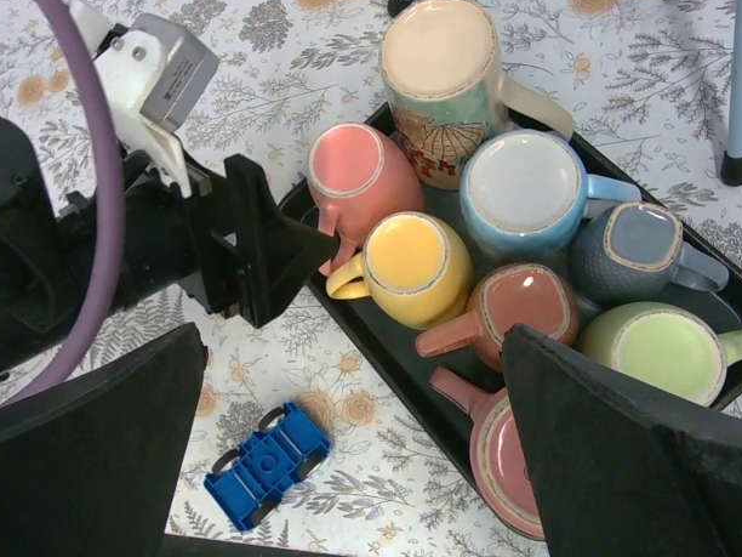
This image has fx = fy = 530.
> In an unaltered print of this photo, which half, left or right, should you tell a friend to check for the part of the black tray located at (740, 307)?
right
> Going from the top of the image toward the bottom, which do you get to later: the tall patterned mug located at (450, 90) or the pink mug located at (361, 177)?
the pink mug
